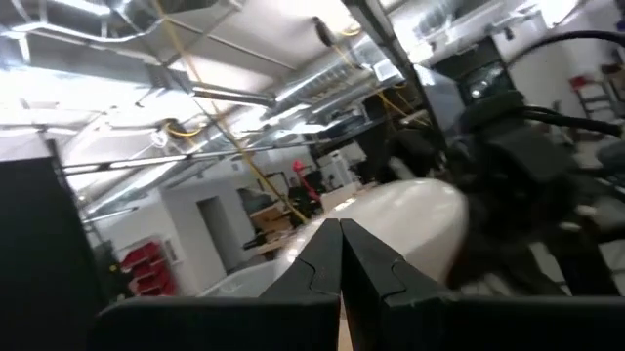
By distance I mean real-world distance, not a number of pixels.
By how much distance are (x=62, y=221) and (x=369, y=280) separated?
1.075m

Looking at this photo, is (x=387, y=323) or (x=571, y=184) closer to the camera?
(x=387, y=323)

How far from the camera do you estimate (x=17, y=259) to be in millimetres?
797

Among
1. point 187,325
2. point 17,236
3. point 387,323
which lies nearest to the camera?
point 187,325

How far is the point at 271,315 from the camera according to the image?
0.035m

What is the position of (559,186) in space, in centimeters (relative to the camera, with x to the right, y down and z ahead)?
(16.1, 0.5, 20.7)

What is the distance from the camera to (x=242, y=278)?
1.146 m

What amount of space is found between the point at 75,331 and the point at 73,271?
0.154 m

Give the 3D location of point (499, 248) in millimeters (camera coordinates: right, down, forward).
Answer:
(135, 51, 230)

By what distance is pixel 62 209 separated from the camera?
0.875m

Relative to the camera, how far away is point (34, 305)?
2.604ft

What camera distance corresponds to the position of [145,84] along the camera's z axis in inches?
101.40

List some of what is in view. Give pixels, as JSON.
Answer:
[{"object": "lightbulb", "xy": [400, 229]}]

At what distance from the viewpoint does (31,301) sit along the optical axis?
793 mm

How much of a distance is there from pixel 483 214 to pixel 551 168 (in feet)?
0.187

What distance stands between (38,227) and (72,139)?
2.771 meters

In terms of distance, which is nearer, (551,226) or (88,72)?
(551,226)

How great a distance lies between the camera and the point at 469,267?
23.5 cm
